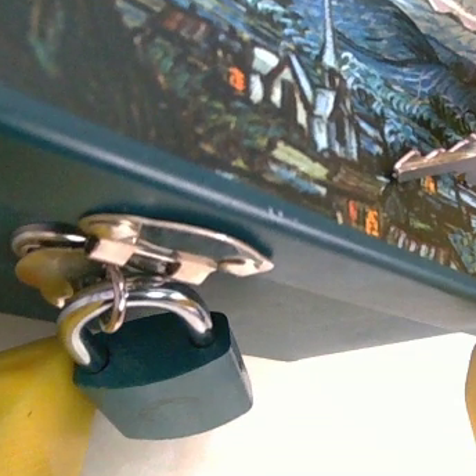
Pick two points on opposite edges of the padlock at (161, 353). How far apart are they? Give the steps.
Physical size ≈ 2.4 cm
Opposite edges: (75, 383), (230, 331)
Size in the image = √((230 - 75)² + (383 - 331)²) = 163 px
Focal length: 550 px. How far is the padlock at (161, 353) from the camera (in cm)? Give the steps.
Distance = focal length × physical size / size in the image = 550 × 2.4 / 163 = 8.1 cm
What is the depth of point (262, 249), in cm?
6.4
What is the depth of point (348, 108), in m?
0.075
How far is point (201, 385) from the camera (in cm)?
8.0
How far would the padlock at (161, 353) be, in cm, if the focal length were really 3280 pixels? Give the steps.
Distance = focal length × physical size / size in the image = 3280 × 2.4 / 163 = 48.3 cm
